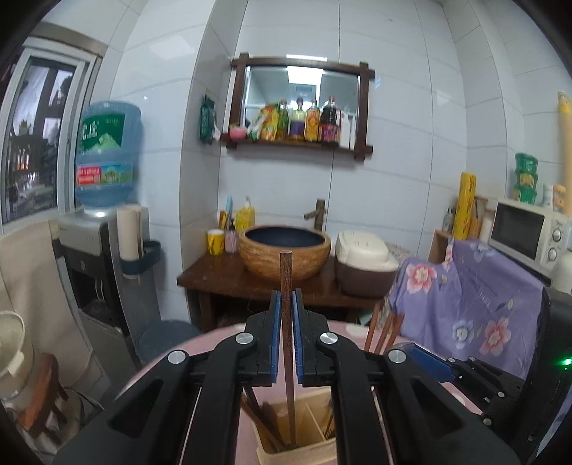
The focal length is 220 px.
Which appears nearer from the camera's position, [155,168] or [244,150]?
[155,168]

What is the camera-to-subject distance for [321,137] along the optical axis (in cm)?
93.3

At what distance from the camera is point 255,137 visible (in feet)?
3.159

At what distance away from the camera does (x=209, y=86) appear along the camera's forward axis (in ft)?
2.496

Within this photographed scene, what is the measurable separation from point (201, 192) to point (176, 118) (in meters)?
0.365

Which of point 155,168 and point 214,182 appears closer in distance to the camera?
point 155,168

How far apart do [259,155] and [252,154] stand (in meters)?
0.038

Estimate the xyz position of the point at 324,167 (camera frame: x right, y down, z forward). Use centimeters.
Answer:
(19.3, -37.1, 107.2)

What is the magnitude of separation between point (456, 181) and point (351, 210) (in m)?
0.743

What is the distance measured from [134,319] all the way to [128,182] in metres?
0.541

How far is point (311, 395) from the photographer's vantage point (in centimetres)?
21.4

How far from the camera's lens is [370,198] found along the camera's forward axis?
110.1 cm

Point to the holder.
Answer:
[299, 449]

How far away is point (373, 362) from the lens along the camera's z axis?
0.224ft

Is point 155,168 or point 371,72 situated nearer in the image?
point 155,168

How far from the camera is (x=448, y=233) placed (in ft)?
3.330

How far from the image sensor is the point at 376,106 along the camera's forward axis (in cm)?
95.5

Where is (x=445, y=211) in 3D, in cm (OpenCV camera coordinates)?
(97.7, -17.2, 108.0)
